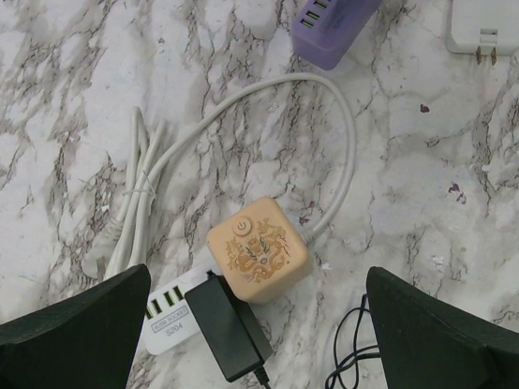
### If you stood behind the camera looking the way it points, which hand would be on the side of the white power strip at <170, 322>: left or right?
left

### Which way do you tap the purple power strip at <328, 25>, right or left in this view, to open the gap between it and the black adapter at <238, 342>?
right

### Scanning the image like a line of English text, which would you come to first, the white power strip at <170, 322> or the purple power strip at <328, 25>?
the white power strip

